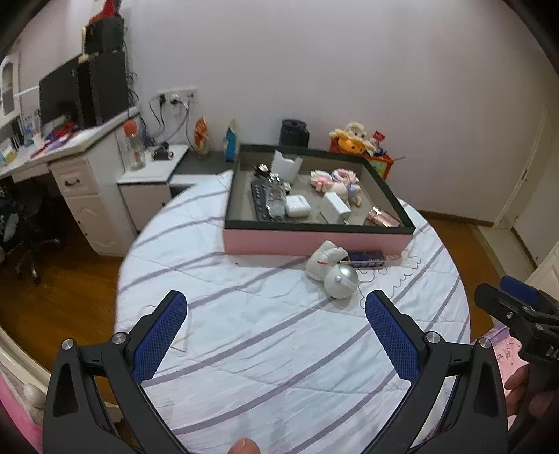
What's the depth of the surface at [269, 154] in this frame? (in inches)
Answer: 16.8 inches
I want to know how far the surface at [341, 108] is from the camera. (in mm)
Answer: 1032 millimeters
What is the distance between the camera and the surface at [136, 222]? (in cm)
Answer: 106.1 centimeters
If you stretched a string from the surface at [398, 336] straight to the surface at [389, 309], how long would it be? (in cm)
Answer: 1.6 centimeters
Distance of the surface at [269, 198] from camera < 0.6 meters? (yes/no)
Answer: yes
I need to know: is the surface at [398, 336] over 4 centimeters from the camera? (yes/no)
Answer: yes
